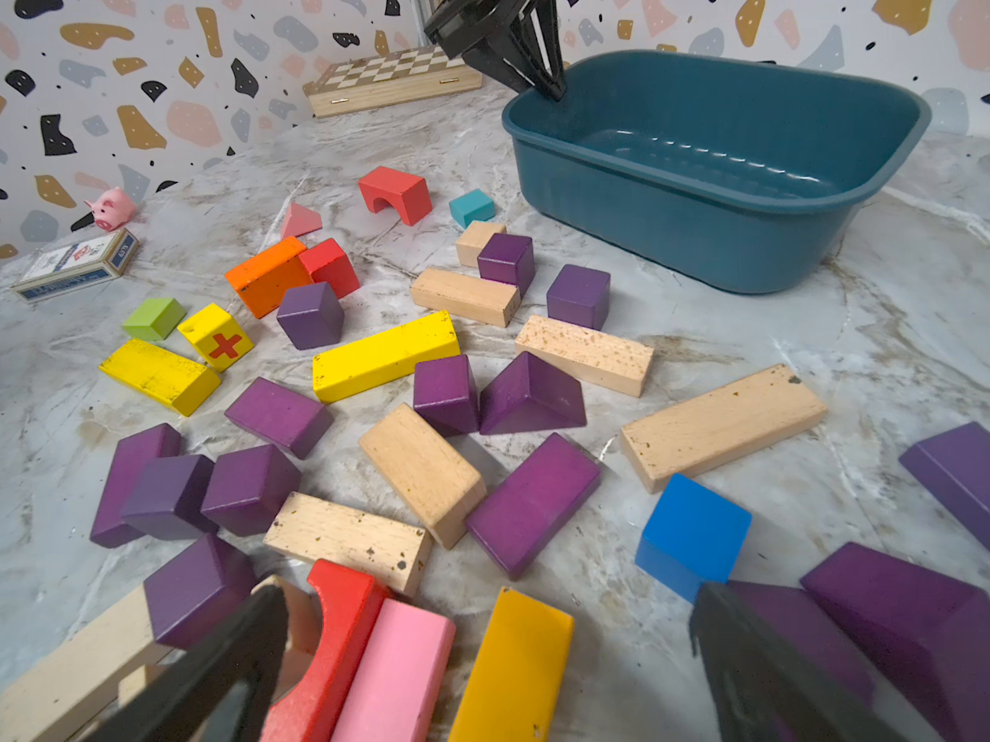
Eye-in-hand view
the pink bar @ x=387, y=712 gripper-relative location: 0.037 m to the left, 0.073 m down and 0.015 m forward.
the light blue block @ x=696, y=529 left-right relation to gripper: Right.
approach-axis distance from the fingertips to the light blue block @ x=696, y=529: 0.049 m.
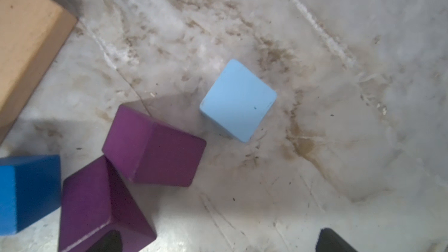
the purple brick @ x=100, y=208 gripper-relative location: 0.061 m to the left, 0.008 m up and 0.010 m forward.
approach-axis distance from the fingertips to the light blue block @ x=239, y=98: 0.034 m.
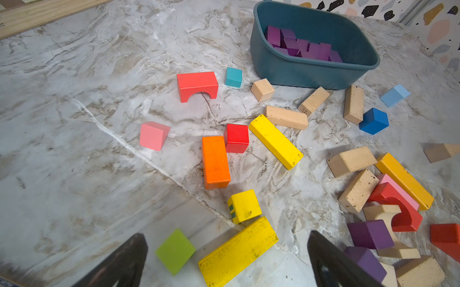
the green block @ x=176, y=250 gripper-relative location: 0.052 m to the left, 0.072 m down and 0.039 m forward.
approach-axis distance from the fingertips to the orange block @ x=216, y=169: 0.094 m.
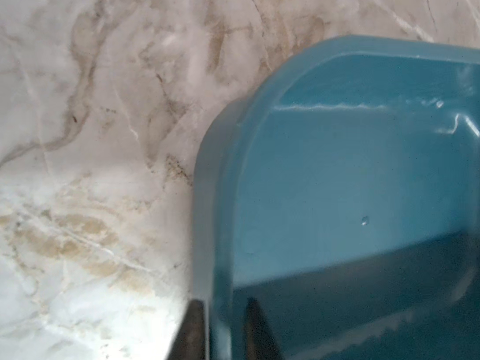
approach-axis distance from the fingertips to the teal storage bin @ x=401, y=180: 0.096 m.
